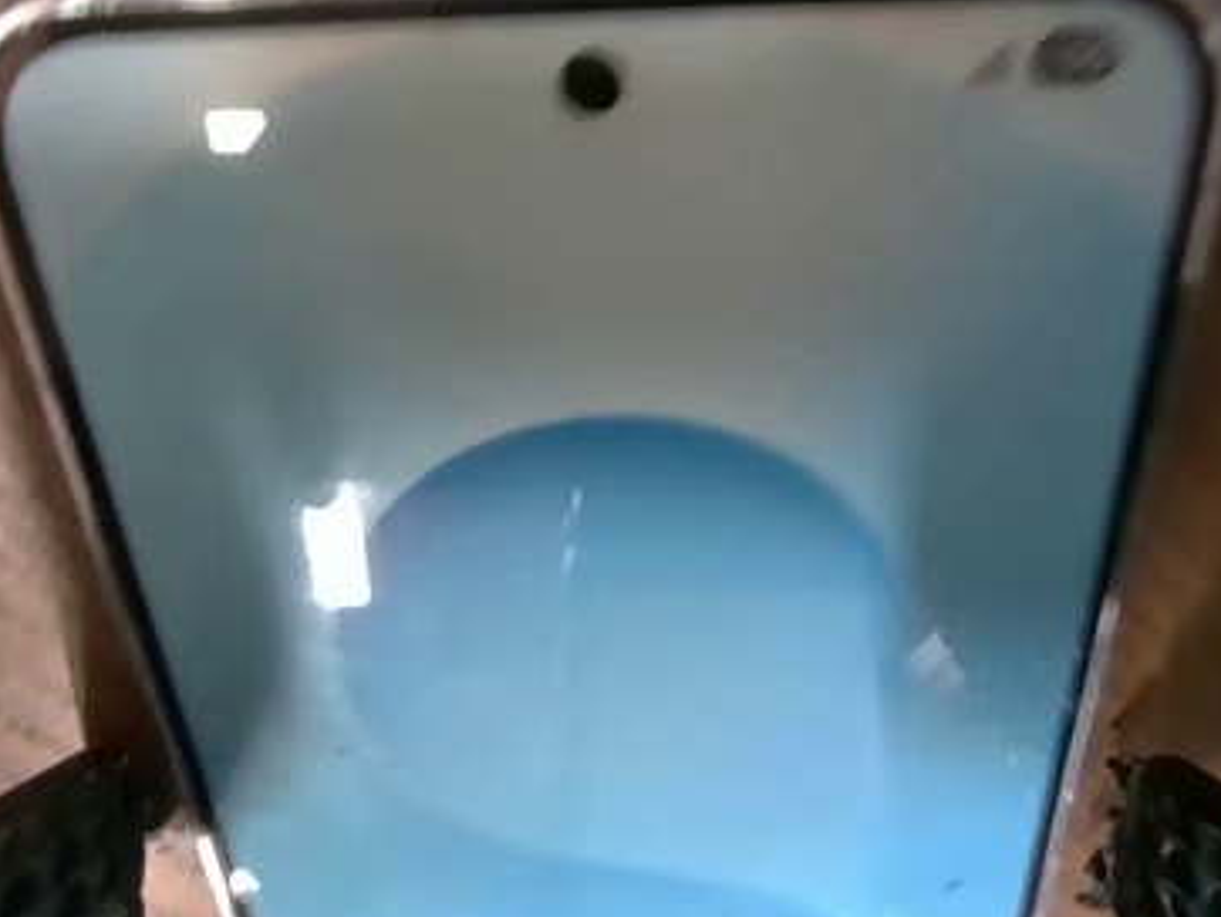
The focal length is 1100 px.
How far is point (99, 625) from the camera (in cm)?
8.4
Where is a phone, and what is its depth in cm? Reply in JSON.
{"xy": [602, 294], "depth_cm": 6.7}
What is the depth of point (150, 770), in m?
0.091
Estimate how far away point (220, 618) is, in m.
0.079
